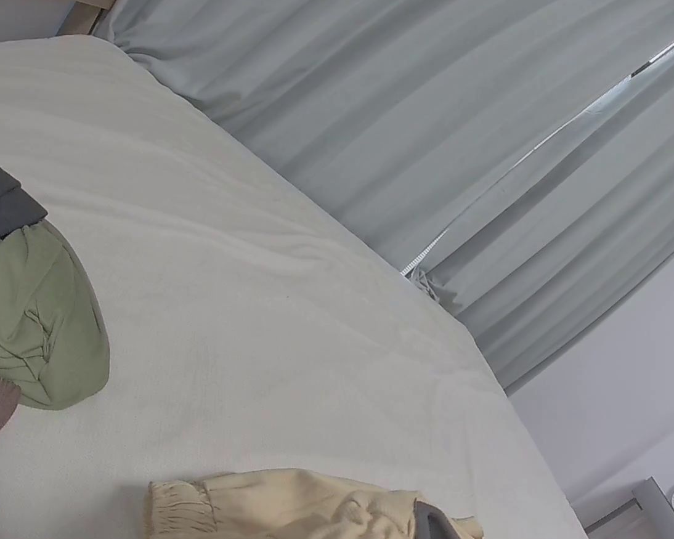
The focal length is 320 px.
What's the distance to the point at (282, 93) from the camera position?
I'd estimate 40.1 inches.
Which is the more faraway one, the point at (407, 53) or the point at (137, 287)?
That would be the point at (407, 53).
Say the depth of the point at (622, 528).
About 45.8 inches from the camera.
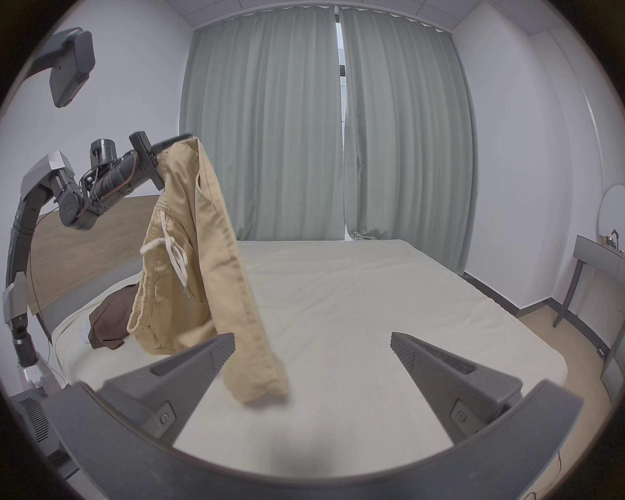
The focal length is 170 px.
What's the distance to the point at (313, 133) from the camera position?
I'd estimate 47.3 inches.
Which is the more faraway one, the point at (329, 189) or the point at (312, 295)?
That would be the point at (329, 189).
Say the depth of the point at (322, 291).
About 26.4 inches from the camera.
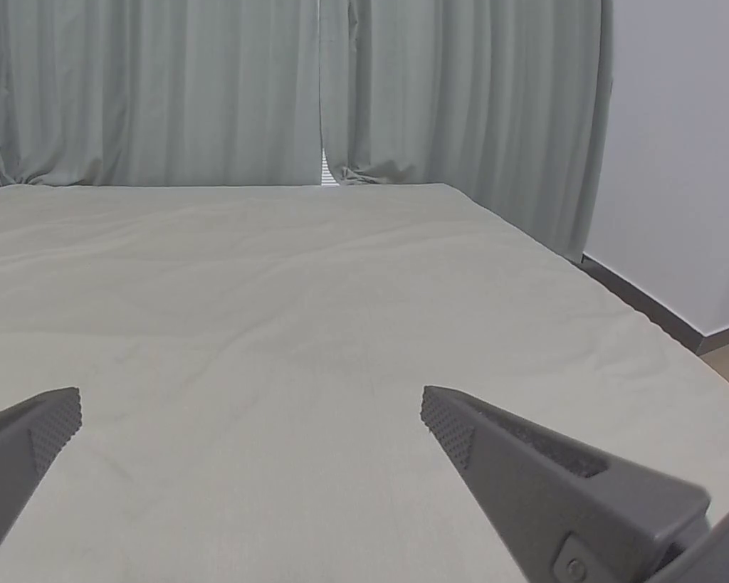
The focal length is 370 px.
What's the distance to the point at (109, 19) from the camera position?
I'd estimate 34.8 inches.
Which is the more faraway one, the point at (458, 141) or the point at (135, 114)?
That would be the point at (458, 141).
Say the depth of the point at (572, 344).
About 25.4 inches from the camera.
